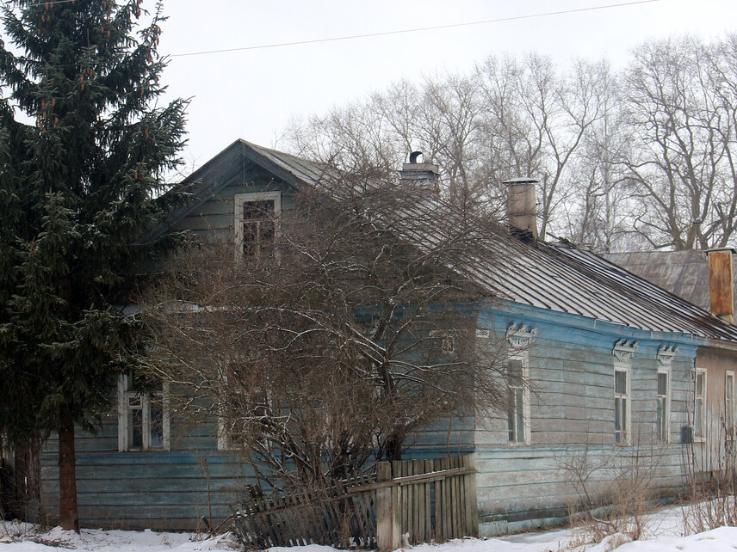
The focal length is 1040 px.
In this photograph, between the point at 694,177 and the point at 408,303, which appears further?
the point at 694,177

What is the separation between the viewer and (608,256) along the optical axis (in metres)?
40.4

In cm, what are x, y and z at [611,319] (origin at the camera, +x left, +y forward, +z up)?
(-384, 1644, -69)

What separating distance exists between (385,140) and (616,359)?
5504mm

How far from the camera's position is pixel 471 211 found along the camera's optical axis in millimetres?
12486

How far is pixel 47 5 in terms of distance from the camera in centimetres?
1425

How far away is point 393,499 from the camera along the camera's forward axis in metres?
11.8

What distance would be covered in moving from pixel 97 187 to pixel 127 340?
7.43 feet

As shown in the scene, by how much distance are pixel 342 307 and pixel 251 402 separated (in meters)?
1.51

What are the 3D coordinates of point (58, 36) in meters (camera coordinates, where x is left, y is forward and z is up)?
(4.23, 14.34, 3.27)

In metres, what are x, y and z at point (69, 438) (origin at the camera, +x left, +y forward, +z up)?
(4.17, 14.52, -2.26)

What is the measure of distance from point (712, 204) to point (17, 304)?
37.9 metres

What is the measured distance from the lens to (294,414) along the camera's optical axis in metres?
12.0

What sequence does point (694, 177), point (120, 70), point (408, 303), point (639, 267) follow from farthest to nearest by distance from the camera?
point (694, 177), point (639, 267), point (120, 70), point (408, 303)

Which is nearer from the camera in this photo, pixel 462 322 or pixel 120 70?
pixel 462 322

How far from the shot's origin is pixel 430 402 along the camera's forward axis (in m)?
11.9

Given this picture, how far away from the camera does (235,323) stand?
11850 millimetres

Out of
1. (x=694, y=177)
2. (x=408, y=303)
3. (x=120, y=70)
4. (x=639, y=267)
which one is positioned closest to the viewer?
(x=408, y=303)

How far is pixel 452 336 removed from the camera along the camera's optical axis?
1209cm

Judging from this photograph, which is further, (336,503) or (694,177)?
(694,177)

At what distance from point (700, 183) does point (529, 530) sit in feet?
112

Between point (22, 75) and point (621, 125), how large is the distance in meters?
36.9

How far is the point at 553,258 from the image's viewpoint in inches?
807
